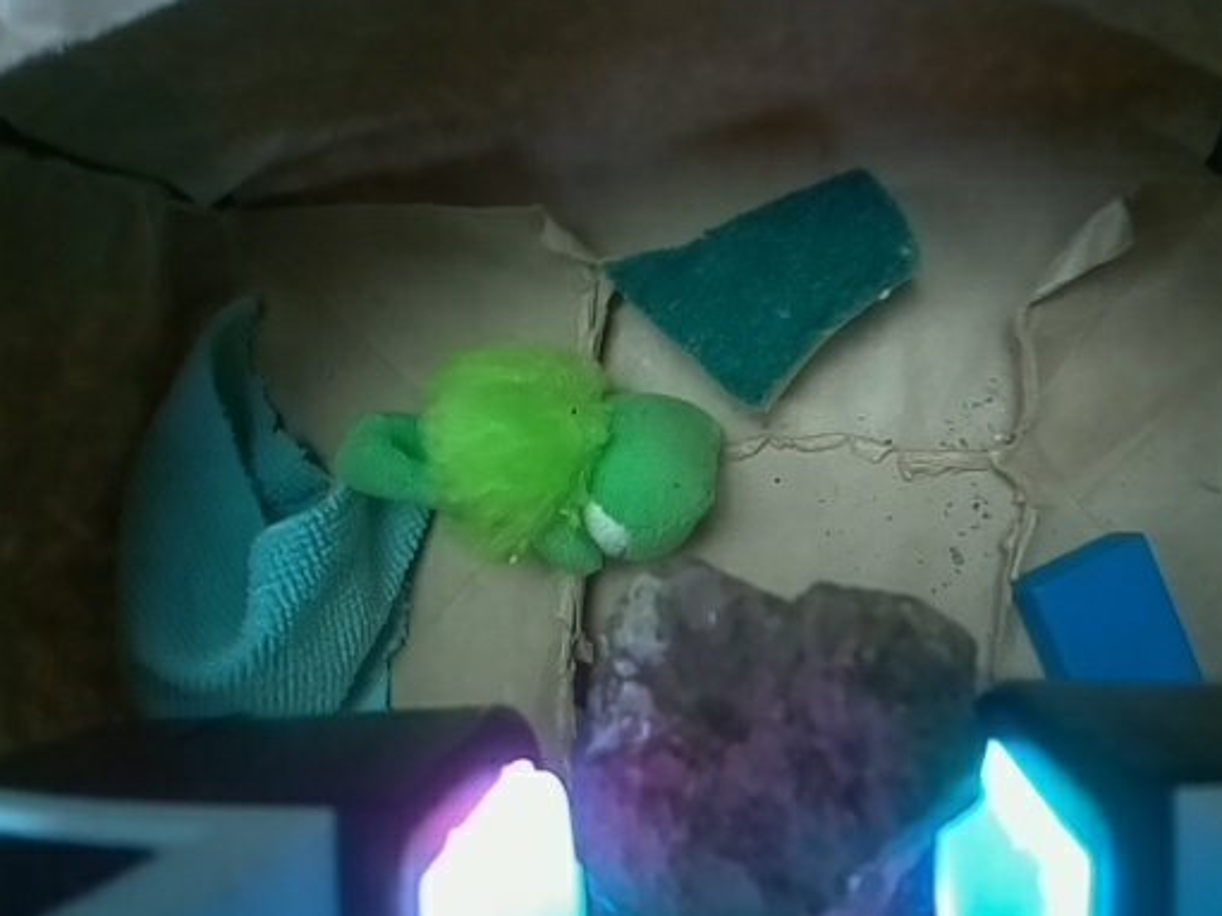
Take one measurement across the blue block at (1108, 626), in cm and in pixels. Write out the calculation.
Real size ~ 3.0 cm
Edge pixels: (1041, 654), (1169, 601)
Apparent size = sqrt((1169 - 1041)**2 + (654 - 601)**2) = 139 px
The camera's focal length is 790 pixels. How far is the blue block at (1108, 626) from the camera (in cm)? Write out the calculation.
Distance from the camera = focal length * real size / apparent size = 790 * 3.0 / 139 = 17.1 cm
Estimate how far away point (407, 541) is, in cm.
18.3
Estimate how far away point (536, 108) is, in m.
0.166
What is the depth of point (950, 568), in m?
0.182
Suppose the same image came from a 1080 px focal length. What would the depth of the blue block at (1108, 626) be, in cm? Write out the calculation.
Distance from the camera = focal length * real size / apparent size = 1080 * 3.0 / 139 = 23.3 cm
